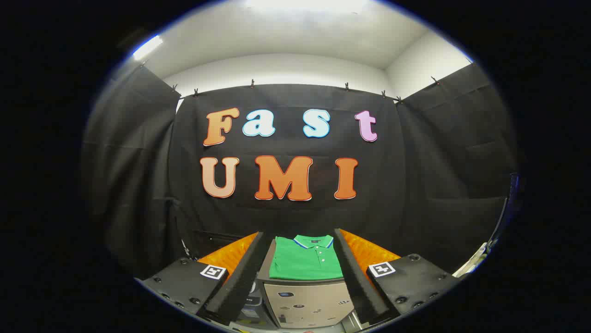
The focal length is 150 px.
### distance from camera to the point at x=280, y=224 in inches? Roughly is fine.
about 36 inches

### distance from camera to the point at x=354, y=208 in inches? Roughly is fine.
about 37 inches

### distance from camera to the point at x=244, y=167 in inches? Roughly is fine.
about 36 inches

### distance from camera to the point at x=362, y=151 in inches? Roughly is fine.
about 39 inches

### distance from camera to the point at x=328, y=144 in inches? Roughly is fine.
about 39 inches

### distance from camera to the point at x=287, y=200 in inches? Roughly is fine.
about 37 inches

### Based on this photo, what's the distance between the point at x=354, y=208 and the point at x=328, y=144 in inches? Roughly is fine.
about 21 inches

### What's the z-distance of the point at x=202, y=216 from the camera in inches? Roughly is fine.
about 34 inches

